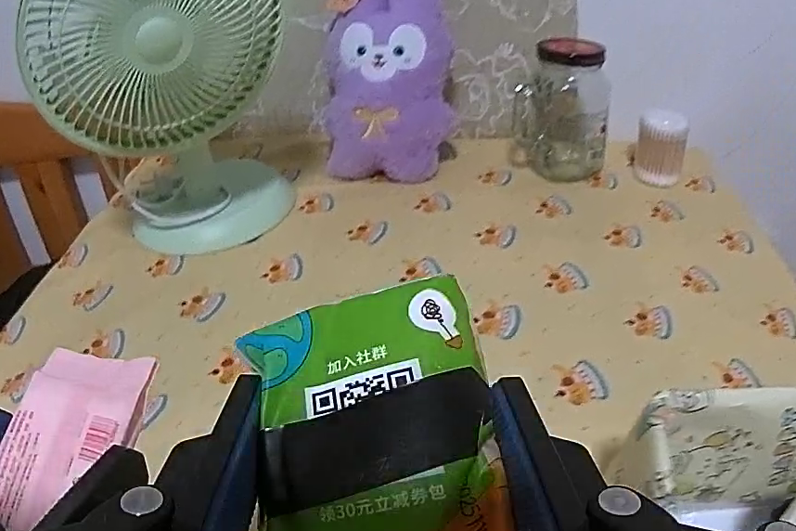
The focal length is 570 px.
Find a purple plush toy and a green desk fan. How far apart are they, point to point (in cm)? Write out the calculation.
Purple plush toy: pixel (386, 117), depth ≈ 56.8 cm
Green desk fan: pixel (149, 17), depth ≈ 36.3 cm
Offset across the image ≈ 17.4 cm
Depth offset = 56.8 - 36.3 = 20.5 cm
Straight-line distance = √(offset across the image² + depth offset²) = √(17.4² + 20.5²) = 26.9 cm
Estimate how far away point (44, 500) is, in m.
0.113
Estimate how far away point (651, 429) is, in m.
0.201
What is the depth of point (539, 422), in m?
0.098
